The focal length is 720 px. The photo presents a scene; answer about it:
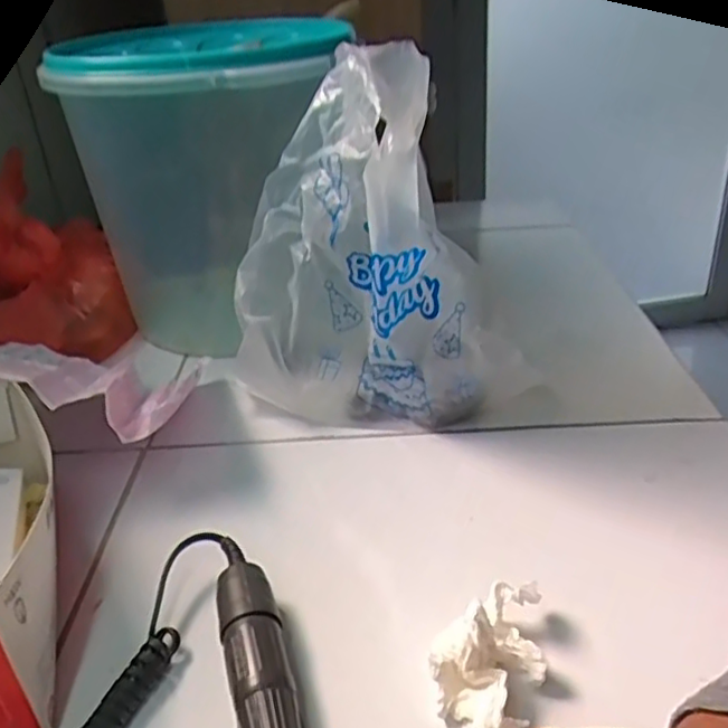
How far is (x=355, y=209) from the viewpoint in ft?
1.503

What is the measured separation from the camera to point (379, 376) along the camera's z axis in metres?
0.505

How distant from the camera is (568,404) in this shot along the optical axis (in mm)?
528

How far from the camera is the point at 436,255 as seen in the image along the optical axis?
44.3 cm

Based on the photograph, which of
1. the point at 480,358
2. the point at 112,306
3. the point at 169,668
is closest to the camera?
the point at 169,668

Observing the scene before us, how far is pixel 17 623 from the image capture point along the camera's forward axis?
0.295 m

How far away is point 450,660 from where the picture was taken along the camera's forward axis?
0.317 metres

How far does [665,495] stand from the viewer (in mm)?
450

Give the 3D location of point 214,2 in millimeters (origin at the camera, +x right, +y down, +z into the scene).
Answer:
(-167, -402, 809)

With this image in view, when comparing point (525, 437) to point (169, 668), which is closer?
point (169, 668)

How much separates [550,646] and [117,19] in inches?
32.83

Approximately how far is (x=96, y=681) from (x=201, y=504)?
0.129m

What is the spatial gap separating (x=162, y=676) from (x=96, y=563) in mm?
103

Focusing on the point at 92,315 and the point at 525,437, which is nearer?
the point at 525,437

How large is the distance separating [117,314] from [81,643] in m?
0.331

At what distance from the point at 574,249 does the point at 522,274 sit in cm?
8.5

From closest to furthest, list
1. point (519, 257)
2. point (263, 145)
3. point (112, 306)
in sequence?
point (263, 145) < point (112, 306) < point (519, 257)

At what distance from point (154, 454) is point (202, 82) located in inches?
10.03

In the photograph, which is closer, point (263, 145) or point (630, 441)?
point (630, 441)

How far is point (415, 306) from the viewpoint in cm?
46.4

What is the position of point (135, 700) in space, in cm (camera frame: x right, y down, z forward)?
(-10.3, 15.2, 32.3)

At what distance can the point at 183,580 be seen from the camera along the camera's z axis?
0.412 m

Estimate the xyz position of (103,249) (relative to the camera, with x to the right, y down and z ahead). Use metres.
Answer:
(-0.229, -0.100, 0.634)
